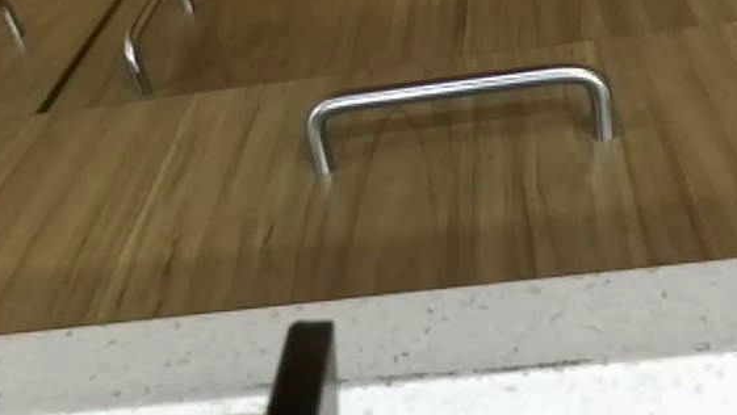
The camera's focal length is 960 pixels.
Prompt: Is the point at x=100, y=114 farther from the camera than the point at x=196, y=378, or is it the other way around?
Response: point at x=100, y=114

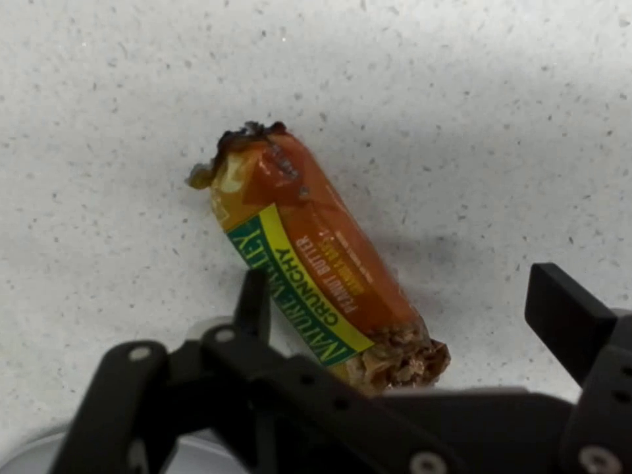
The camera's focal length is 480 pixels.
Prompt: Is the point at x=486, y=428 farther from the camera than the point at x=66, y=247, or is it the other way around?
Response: point at x=66, y=247

